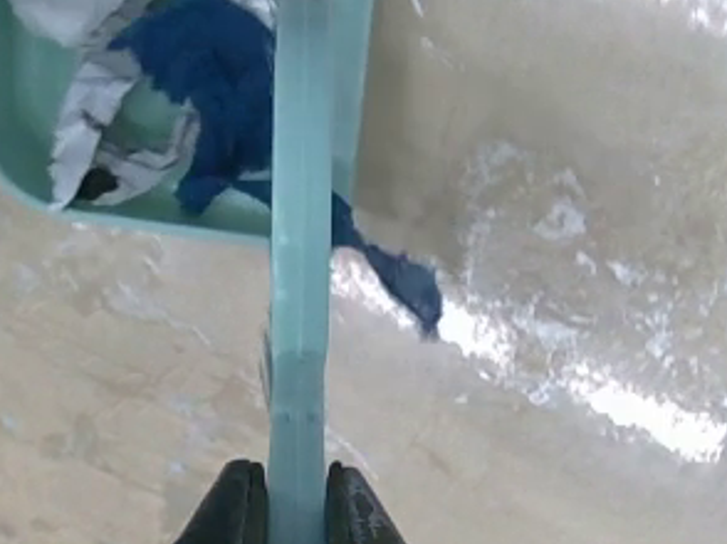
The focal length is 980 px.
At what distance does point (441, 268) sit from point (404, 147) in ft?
0.146

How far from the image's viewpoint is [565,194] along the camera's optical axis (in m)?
0.338

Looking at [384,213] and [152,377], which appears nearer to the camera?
[384,213]

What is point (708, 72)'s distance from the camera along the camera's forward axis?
1.055 feet

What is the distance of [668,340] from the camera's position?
34.2 centimetres

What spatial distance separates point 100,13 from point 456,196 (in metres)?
0.133

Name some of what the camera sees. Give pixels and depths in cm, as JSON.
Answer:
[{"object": "brush", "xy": [295, 330], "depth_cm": 15.6}]

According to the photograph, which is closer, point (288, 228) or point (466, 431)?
point (288, 228)

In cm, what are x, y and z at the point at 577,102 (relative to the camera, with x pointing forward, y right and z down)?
(33.1, 7.0, -5.5)

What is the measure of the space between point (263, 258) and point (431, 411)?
0.279ft

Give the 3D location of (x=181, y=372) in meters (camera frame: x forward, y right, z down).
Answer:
(0.381, -0.072, 0.040)

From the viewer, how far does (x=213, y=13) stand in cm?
31.5

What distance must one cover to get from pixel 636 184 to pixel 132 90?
170 mm

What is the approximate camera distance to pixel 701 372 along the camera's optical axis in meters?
0.343

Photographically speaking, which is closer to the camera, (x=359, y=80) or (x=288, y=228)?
(x=288, y=228)

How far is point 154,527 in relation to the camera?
0.399 metres

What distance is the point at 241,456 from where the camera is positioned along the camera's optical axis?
1.263 ft

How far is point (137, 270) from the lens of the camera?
374 millimetres
